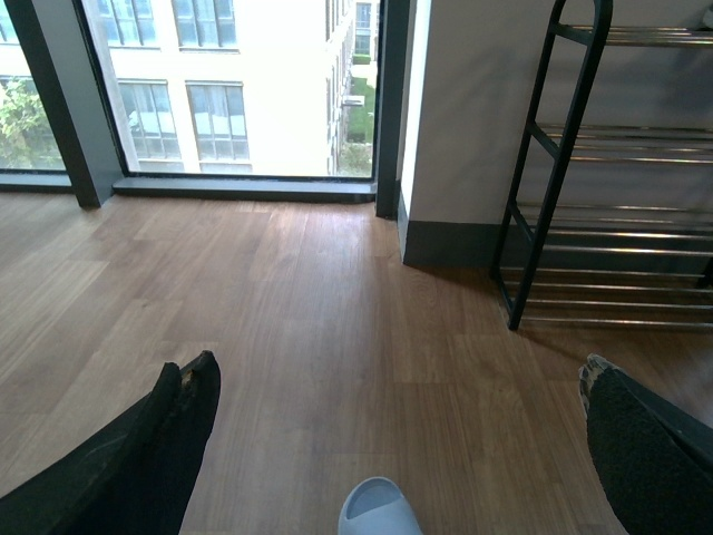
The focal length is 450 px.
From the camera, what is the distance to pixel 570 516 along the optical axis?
22.04 inches

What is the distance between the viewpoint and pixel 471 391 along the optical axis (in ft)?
2.359

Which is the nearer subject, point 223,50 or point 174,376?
point 174,376

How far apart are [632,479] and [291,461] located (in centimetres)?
59.8

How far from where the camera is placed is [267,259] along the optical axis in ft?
3.439

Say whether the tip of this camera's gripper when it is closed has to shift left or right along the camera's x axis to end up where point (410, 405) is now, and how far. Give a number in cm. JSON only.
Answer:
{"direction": "right", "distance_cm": 7.7}

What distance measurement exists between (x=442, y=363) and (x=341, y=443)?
0.755 feet

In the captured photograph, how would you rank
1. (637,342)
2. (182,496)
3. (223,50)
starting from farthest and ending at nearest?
(223,50) > (637,342) > (182,496)

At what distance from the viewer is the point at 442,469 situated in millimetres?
608

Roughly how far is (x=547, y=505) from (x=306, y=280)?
60.9 cm

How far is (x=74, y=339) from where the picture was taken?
31.89 inches

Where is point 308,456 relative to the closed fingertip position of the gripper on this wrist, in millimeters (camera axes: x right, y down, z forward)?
(-76, 236, 522)

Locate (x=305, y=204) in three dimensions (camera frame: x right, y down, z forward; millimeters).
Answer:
(-147, -205, 1314)

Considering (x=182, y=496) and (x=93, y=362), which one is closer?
(x=182, y=496)

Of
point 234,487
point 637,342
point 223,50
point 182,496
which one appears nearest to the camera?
point 182,496

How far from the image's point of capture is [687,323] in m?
0.860

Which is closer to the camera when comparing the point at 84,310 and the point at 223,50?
the point at 84,310

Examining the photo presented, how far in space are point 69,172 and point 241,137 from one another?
508mm

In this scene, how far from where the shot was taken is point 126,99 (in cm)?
137.6

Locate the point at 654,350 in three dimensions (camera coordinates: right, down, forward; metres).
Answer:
(0.547, 0.140, 0.807)

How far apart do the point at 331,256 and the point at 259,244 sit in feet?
0.628

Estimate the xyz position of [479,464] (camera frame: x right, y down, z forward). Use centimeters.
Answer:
(17.3, 26.5, 61.7)

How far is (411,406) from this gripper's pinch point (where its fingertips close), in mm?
625

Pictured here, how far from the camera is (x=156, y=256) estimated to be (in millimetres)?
1057

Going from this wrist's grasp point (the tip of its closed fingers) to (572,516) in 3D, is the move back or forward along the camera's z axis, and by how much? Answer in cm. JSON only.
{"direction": "forward", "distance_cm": 45.8}

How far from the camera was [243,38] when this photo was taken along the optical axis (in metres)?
1.267

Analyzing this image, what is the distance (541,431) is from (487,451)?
9.6cm
